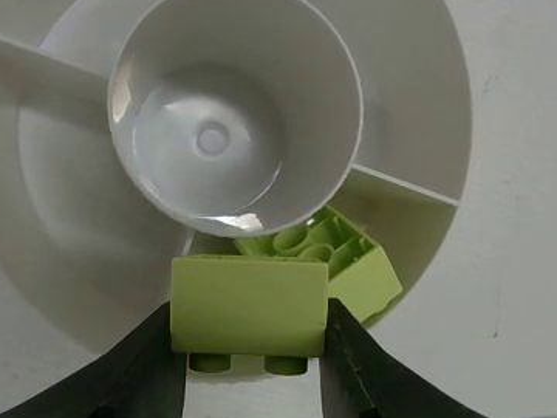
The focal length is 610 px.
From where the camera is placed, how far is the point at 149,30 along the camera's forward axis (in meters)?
0.147

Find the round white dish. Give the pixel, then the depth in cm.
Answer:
(11, 191), 20.4 cm

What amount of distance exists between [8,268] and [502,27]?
0.782 ft

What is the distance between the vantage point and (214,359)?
0.127 m

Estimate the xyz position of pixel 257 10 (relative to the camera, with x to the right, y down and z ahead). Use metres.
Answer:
(-0.005, -0.050, 0.155)

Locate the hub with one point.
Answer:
(237,115)

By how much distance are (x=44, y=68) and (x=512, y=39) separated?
0.699 ft

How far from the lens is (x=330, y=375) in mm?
116

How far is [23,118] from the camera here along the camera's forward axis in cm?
22.7

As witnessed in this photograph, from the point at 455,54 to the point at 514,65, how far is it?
4.84 inches

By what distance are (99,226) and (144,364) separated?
15.3 centimetres

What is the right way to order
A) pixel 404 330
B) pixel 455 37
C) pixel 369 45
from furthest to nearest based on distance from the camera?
pixel 404 330 > pixel 369 45 > pixel 455 37

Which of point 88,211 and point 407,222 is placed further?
point 88,211

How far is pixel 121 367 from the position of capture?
0.325 feet

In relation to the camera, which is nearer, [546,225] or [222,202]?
[222,202]

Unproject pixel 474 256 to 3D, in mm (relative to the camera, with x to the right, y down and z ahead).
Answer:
(92, 22, 288)

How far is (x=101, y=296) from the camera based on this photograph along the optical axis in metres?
0.218

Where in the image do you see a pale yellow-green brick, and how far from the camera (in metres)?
(249, 305), 0.123 metres

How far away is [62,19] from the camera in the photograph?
0.222m

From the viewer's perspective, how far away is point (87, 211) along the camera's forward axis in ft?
0.794
